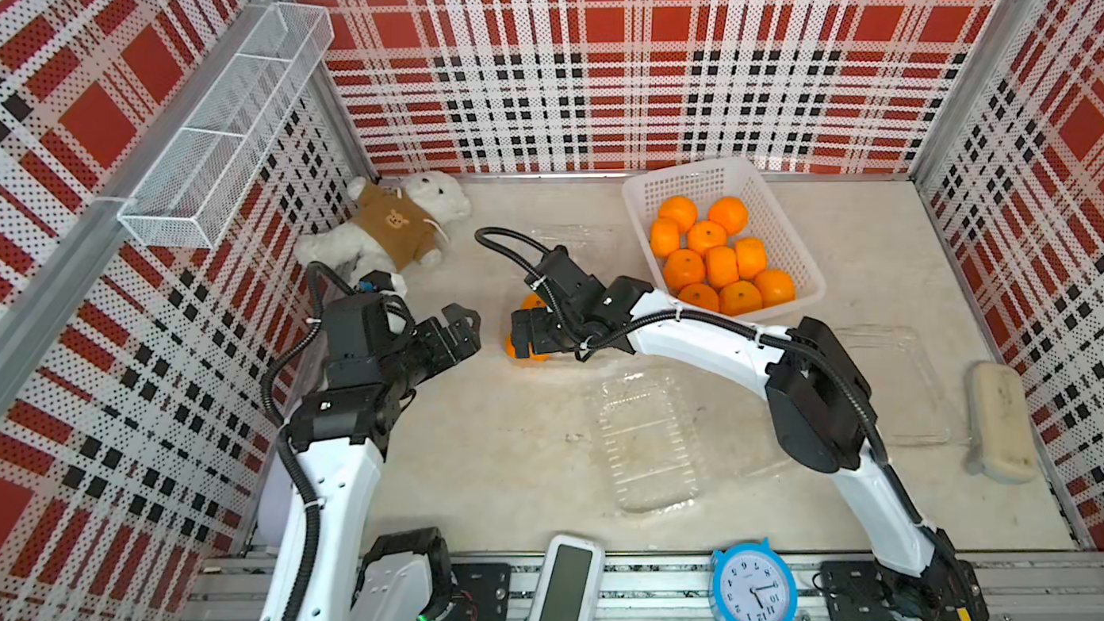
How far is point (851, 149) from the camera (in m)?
1.23
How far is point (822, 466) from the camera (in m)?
0.56
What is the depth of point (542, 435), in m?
0.88
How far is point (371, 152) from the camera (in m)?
1.23
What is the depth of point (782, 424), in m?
0.54
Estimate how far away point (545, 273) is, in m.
0.70
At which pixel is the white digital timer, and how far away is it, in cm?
(569, 578), 72.3 cm
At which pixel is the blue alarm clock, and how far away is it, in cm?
(755, 588), 72.6 cm
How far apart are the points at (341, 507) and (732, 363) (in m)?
0.36
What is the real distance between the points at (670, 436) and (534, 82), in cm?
68.1
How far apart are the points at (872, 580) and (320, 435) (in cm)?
69.3
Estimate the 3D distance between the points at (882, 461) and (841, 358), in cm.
12.3
